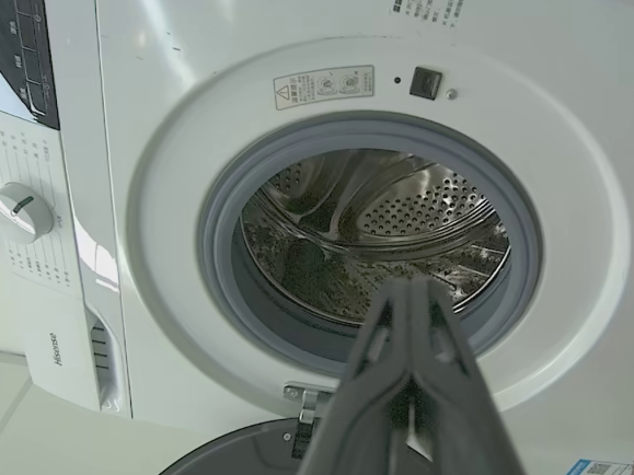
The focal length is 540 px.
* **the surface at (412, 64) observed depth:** 16.6 inches.
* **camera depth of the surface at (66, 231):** 21.9 inches.
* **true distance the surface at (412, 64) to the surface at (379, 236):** 21.2 inches.
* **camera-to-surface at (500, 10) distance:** 14.6 inches.
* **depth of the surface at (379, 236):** 37.1 inches.
